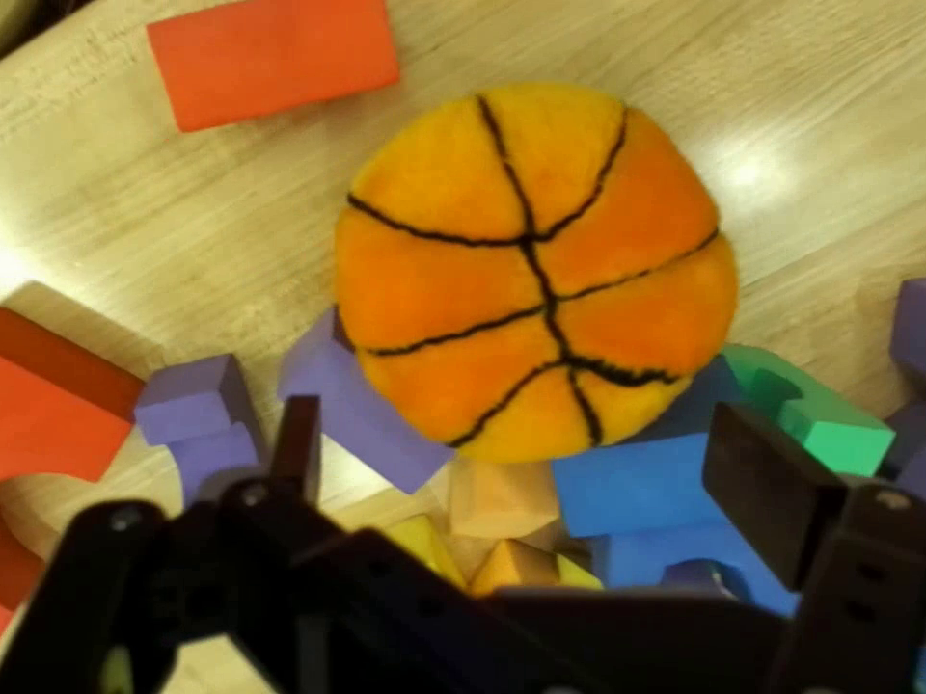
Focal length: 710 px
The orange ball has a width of 4.9 in.
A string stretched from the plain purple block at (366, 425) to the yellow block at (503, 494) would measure 2.5 in.
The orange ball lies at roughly 8.1 in from the camera.
